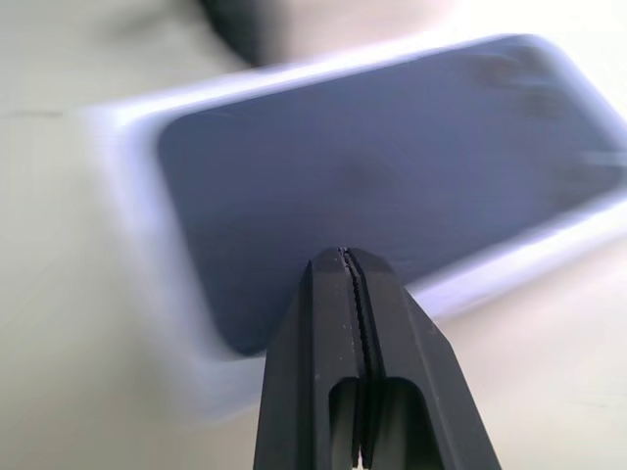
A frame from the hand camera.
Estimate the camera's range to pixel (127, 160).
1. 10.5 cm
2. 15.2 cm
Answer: 1
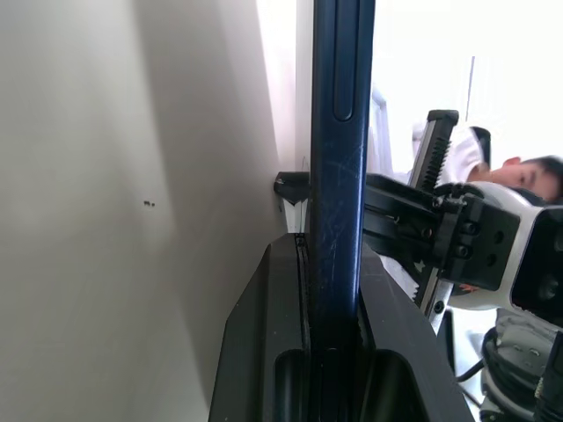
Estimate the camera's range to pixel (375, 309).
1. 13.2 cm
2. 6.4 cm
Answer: 2
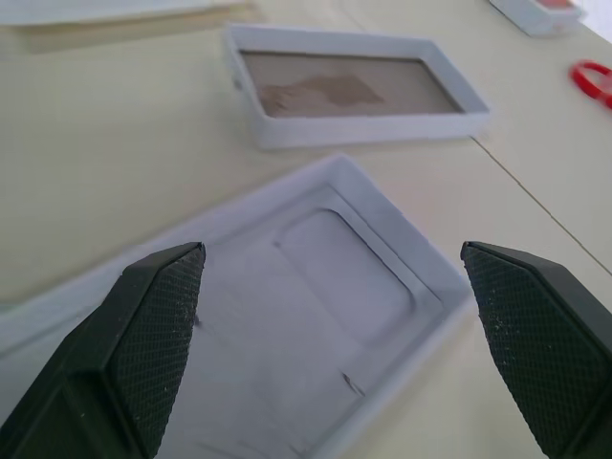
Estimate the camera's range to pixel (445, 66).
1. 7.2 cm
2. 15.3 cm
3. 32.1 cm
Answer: 3
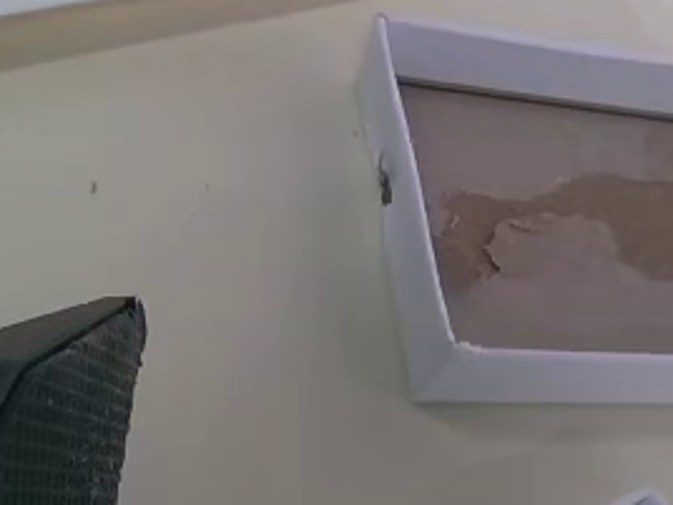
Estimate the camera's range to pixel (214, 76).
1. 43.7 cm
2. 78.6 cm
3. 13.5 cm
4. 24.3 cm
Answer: 4
